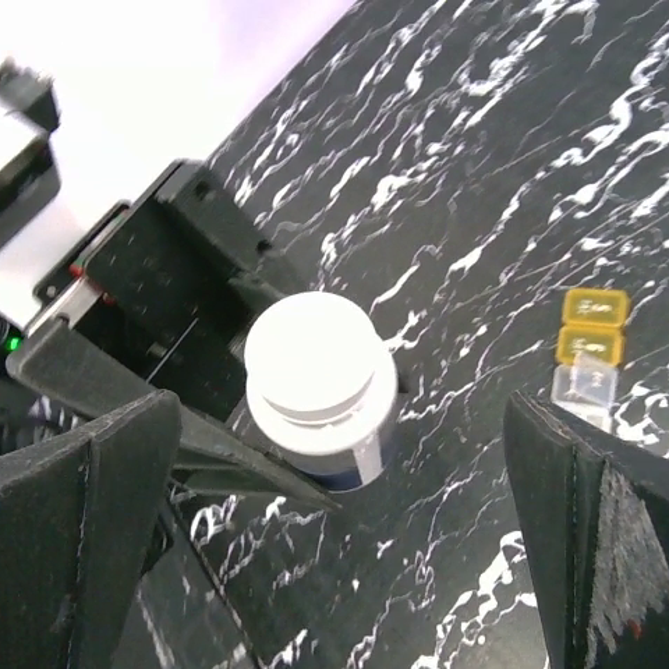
[INFO] the white cap physical width: 1.5 inches
[INFO] the white bottle depth (from camera): 6.2 inches
[INFO] measured depth of the white cap: 6.4 inches
